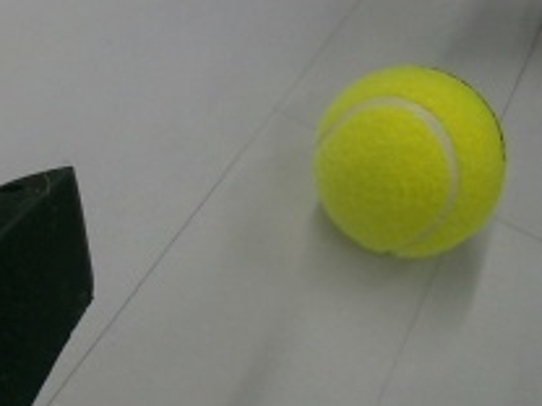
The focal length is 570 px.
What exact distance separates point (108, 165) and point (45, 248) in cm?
15.0

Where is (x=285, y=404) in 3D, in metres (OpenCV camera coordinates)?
(0.005, 0.066, 0.180)

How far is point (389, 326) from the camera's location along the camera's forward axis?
0.657 ft

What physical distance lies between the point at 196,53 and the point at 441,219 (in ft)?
0.492

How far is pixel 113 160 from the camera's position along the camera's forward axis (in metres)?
0.231

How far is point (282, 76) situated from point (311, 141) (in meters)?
0.041

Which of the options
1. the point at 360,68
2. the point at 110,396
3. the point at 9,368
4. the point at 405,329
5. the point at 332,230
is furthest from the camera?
the point at 360,68

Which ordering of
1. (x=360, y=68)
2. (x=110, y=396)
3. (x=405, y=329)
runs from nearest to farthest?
(x=110, y=396) < (x=405, y=329) < (x=360, y=68)

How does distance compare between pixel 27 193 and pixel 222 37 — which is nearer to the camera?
pixel 27 193

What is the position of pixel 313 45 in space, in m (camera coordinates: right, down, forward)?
(0.022, -0.078, 0.286)

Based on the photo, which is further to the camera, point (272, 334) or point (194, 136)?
point (194, 136)

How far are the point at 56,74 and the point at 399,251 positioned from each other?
16.7 cm

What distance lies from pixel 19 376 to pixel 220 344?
0.119m

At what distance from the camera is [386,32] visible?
0.298 metres

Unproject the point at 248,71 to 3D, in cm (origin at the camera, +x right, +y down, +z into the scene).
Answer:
(-1.0, -6.1, 26.9)

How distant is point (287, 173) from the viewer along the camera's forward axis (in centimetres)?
23.7

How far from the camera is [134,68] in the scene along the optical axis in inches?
10.29

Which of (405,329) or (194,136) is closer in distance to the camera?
(405,329)

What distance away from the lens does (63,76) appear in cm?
25.3

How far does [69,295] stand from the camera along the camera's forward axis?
0.090 m

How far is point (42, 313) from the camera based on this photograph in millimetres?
82

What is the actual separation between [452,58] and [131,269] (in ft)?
0.638

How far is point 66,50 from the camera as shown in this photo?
26.3cm
